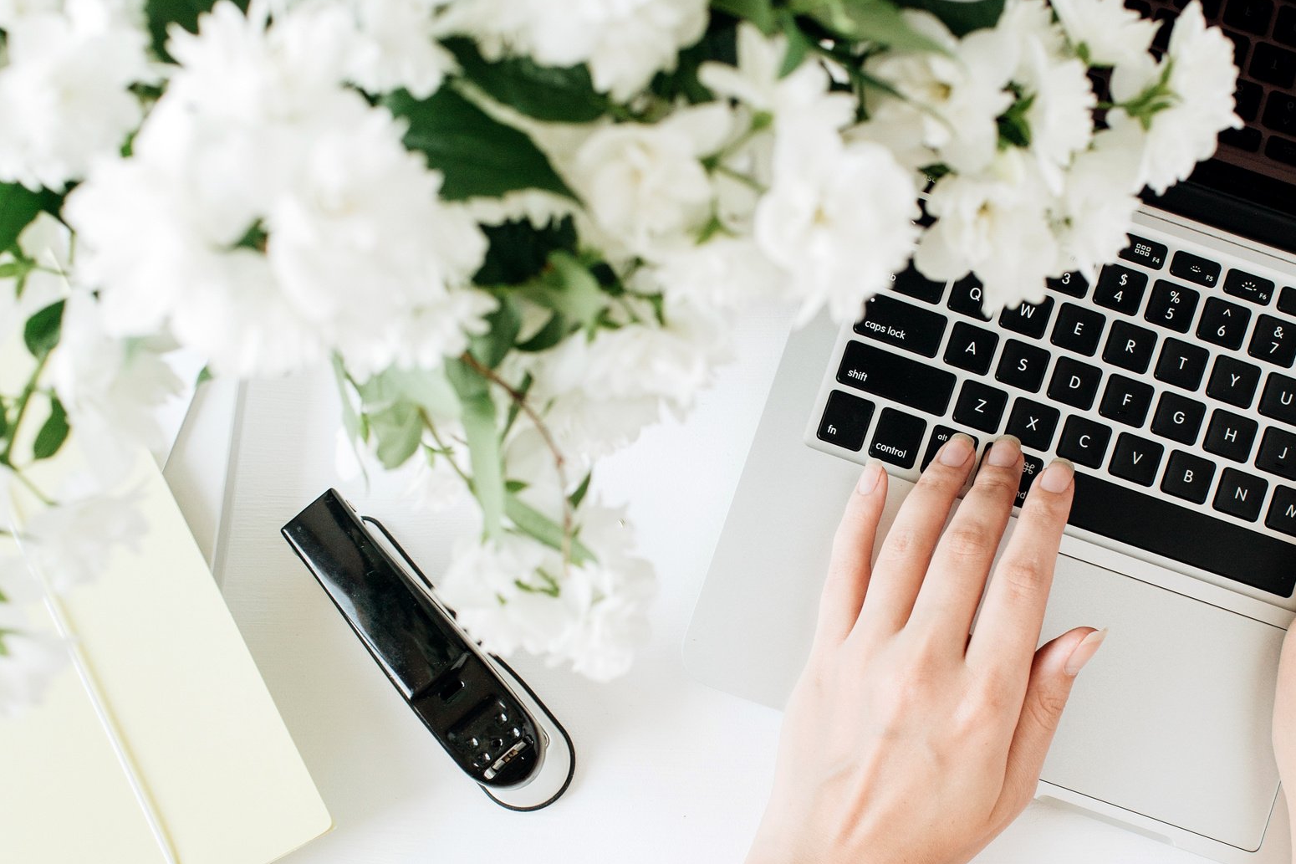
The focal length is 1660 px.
1. Please work out how wide the laptop trackpad at pixel (1168, 706) is. Use cm. Reply in plain English.
It measures about 9.9 centimeters.
